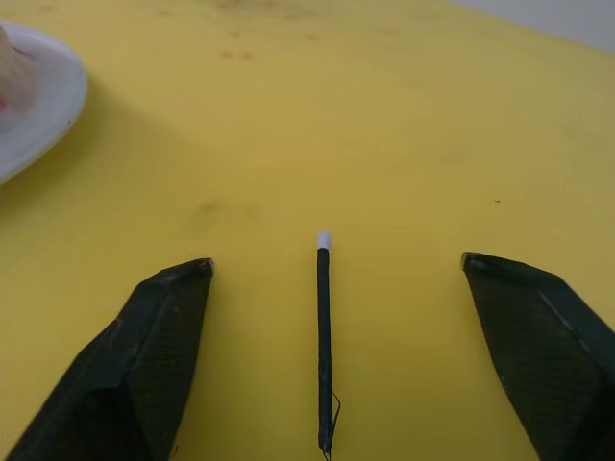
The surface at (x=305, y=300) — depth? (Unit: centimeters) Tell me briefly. The depth is 9.7cm.
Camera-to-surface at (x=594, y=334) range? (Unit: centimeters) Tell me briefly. Its depth is about 6.3cm.
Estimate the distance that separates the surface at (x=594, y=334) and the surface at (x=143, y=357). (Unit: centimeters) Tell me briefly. Just about 7.6cm.
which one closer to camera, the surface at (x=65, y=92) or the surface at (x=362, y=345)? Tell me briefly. Going with the surface at (x=362, y=345).
